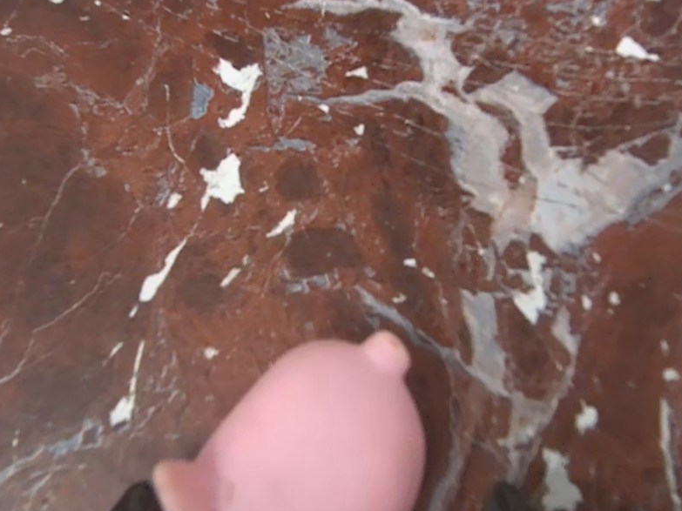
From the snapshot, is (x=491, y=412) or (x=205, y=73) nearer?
(x=491, y=412)

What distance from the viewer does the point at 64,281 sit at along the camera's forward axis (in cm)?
12.0

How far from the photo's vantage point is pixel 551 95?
128 mm

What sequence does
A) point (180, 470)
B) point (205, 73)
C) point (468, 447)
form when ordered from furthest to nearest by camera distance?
1. point (205, 73)
2. point (468, 447)
3. point (180, 470)

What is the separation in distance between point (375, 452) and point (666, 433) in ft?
0.176

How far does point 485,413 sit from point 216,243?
6.0 cm

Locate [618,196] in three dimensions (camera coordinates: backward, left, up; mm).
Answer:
(-121, -56, 12)

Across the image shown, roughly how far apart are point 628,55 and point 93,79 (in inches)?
4.84

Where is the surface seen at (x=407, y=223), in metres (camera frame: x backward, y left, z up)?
(-0.121, -0.013, 0.007)

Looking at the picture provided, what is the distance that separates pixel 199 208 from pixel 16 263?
3.9cm

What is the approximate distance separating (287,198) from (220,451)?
0.050 m

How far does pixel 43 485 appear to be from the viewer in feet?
0.359

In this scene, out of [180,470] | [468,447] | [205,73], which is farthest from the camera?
[205,73]

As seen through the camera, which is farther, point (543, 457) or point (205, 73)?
point (205, 73)

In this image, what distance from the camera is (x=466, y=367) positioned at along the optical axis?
11.3cm

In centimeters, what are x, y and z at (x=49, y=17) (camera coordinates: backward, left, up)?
(-13.9, 7.4, 5.6)

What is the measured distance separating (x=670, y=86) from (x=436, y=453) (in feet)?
0.289

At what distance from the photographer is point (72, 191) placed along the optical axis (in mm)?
126

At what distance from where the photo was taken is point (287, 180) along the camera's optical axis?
4.91 inches

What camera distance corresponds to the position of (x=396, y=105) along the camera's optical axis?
129 millimetres

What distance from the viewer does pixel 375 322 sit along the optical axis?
116 millimetres

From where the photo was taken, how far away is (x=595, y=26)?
0.133 m
